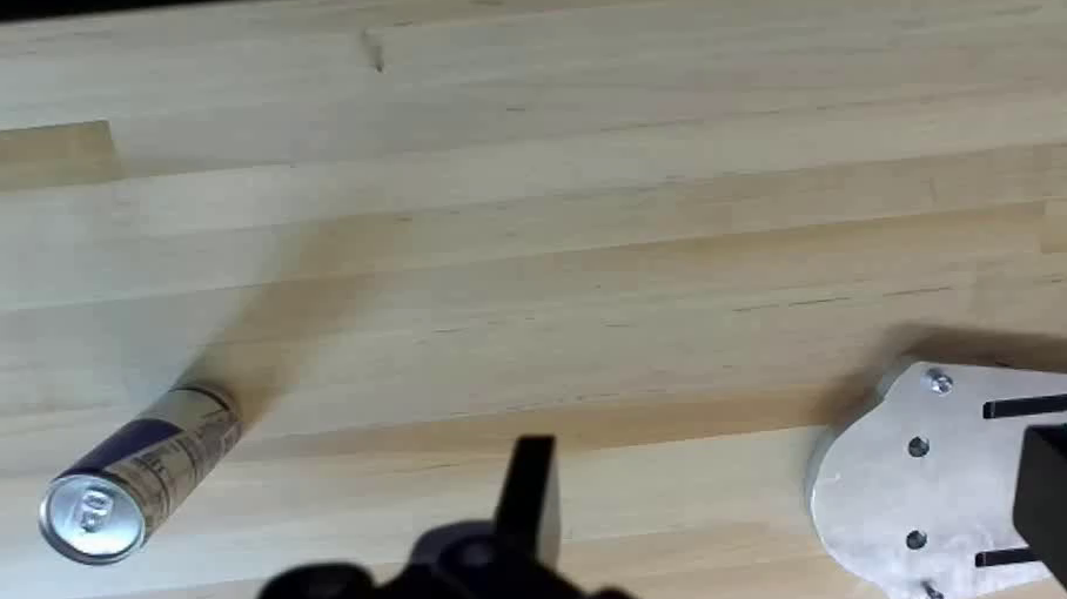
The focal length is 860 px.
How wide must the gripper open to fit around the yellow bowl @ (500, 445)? The camera can't see the yellow bowl from here.
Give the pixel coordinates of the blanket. I can't spot any blanket.
